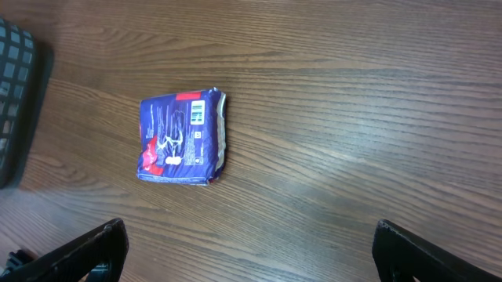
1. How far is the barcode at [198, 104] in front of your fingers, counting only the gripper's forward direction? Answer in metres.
0.256 m from the fingertips.
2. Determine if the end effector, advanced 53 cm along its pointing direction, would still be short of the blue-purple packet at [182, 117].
no
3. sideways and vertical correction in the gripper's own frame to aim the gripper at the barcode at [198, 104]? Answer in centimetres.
The in-plane displacement from the gripper axis to the barcode at [198, 104] amounts to 6.9 cm to the left and 2.7 cm down.
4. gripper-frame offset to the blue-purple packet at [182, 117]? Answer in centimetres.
Shift 9.1 cm to the left, 4.4 cm down and 25.3 cm forward.
